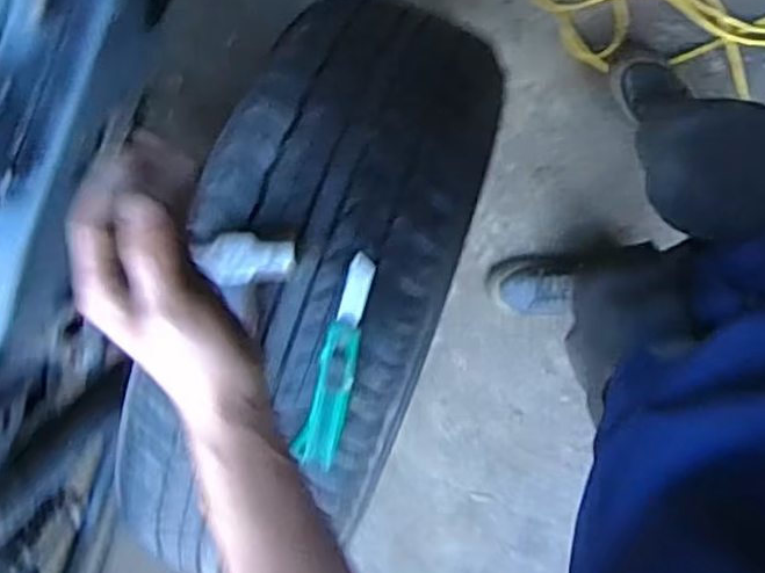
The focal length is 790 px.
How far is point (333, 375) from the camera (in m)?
0.666
